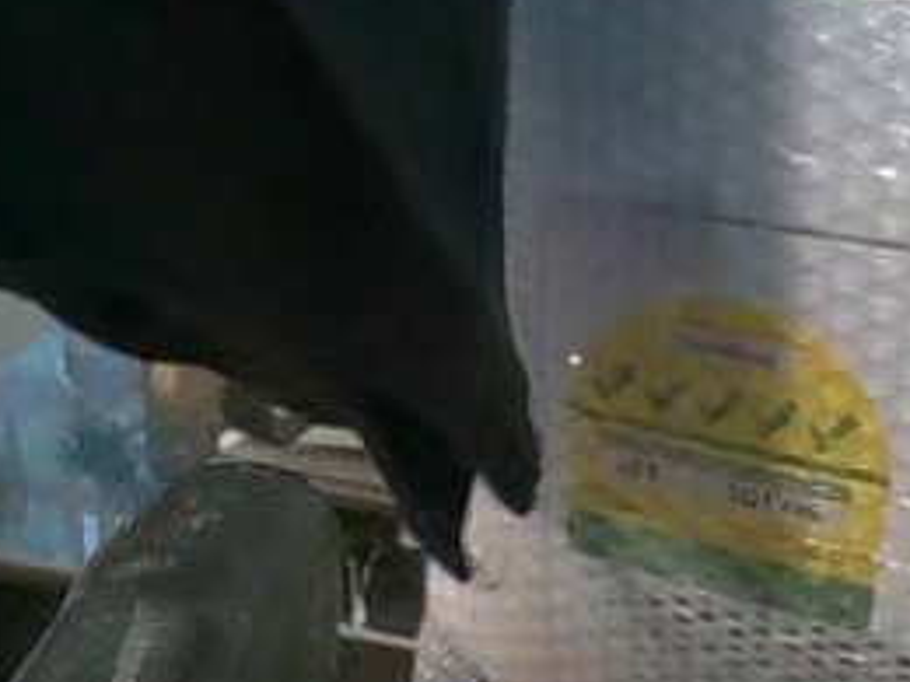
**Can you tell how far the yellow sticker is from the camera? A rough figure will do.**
about 34 cm

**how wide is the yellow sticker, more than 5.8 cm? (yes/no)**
yes

